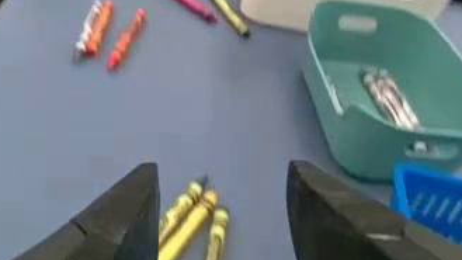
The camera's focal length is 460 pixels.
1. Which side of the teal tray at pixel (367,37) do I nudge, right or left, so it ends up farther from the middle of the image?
Left
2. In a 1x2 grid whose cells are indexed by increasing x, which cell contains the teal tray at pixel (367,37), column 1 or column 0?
Column 1
